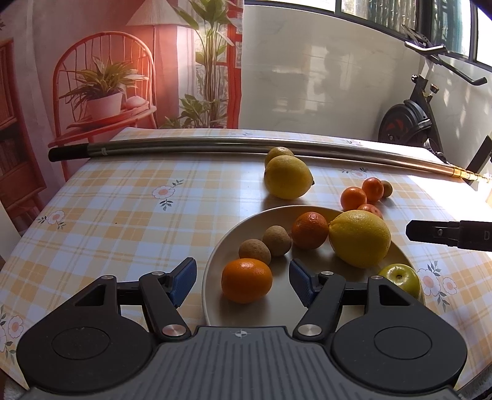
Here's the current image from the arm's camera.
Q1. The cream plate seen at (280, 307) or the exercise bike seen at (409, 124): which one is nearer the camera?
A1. the cream plate

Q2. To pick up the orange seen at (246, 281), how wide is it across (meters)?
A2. approx. 0.038 m

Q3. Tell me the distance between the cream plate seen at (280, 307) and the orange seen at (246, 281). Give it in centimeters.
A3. approx. 4.3 cm

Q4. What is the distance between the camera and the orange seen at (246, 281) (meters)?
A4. approx. 0.159 m

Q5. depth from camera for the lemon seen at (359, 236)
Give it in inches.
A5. approx. 7.1 in

